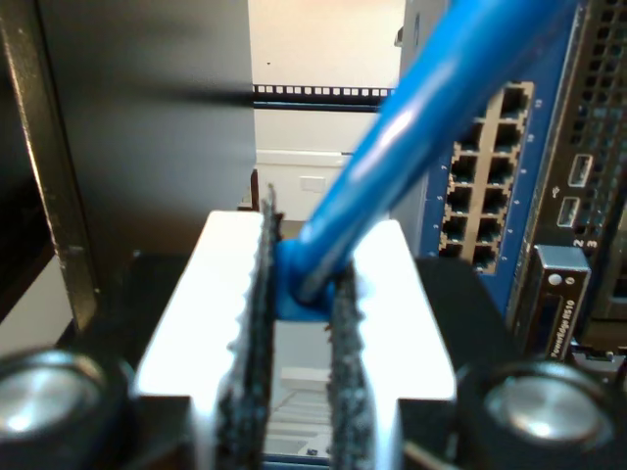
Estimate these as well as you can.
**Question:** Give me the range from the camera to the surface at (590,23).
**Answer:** 20.8cm

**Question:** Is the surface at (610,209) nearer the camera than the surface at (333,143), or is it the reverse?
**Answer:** the surface at (610,209)

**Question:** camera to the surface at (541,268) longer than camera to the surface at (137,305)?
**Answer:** yes

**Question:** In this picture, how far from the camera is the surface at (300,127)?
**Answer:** 328.6cm

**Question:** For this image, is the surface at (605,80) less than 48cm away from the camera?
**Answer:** yes

